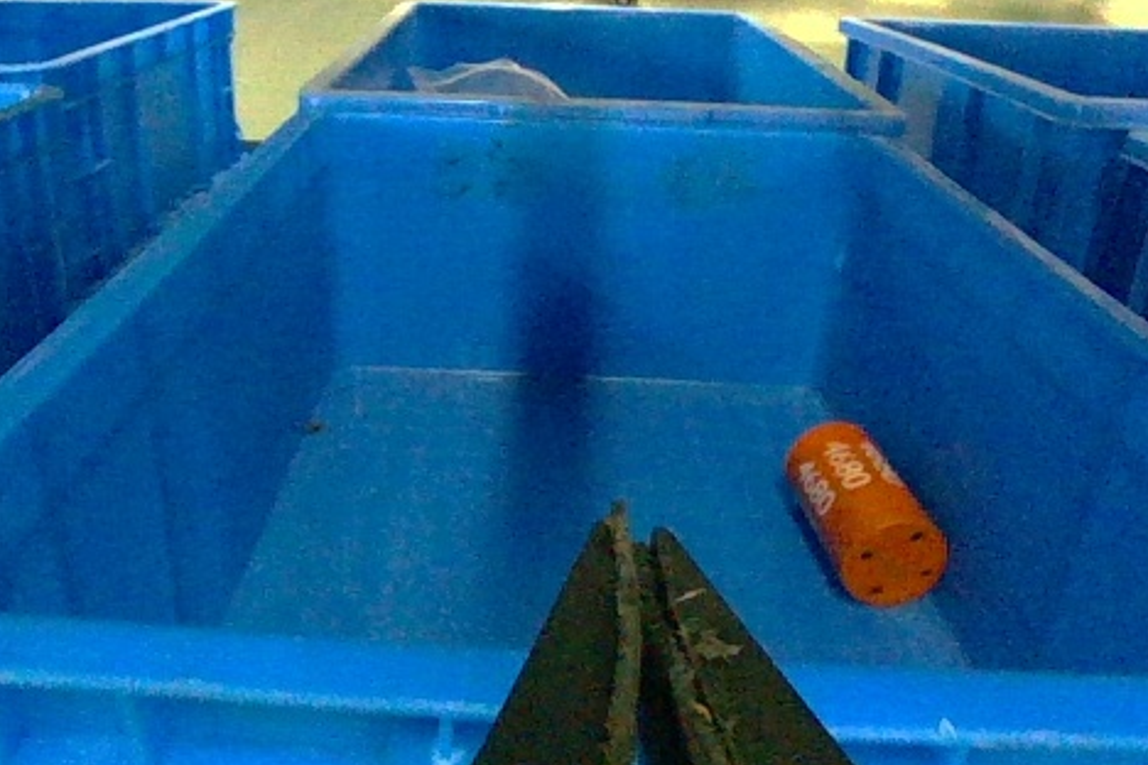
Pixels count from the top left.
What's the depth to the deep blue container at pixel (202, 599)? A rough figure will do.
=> 36 cm
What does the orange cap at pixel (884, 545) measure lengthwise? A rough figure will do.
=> 8 cm
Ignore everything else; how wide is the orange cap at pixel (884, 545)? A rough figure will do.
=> 4 cm
